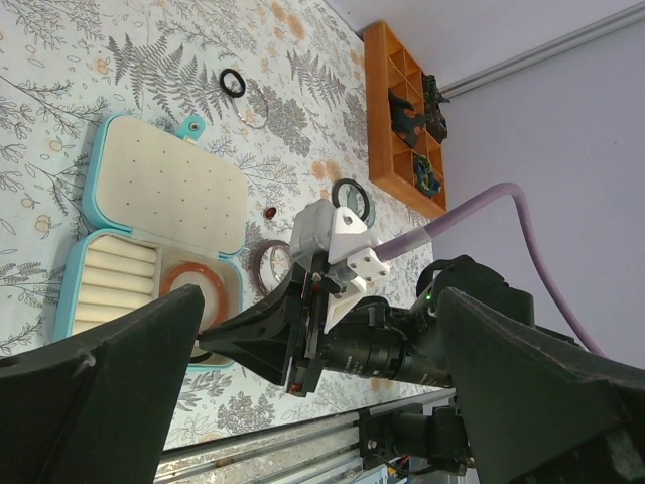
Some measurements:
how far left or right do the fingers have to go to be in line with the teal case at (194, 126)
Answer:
To line the gripper up with the teal case at (194, 126), it needs to move 12.8 centimetres to the left.
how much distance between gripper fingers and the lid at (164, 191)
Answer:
The lid at (164, 191) lies roughly 26.7 centimetres from the fingertips.
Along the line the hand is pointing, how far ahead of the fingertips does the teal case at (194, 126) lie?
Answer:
Counting only the direction the gripper points, the teal case at (194, 126) is ahead of the jaw tips by 26.8 centimetres.
